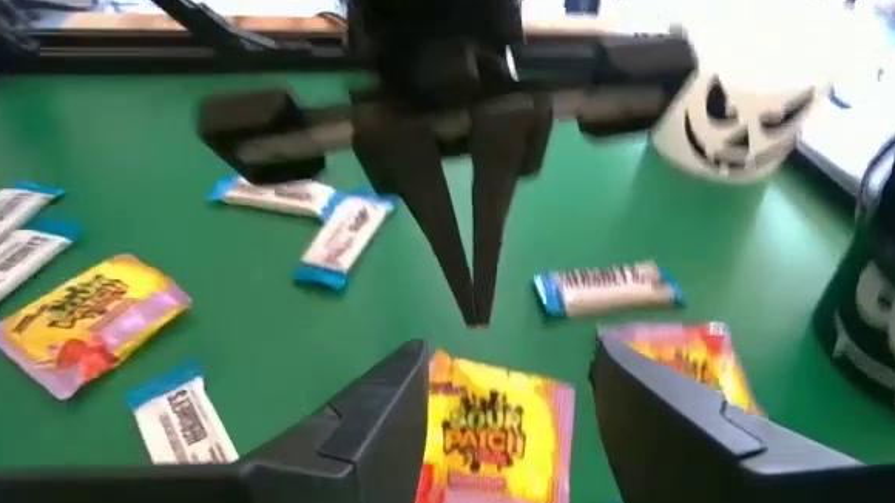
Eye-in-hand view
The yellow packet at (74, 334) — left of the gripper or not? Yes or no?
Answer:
yes
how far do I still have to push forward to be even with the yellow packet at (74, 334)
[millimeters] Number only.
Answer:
132
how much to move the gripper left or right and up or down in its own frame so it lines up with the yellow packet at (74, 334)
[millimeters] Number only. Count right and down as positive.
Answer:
[-214, 63]
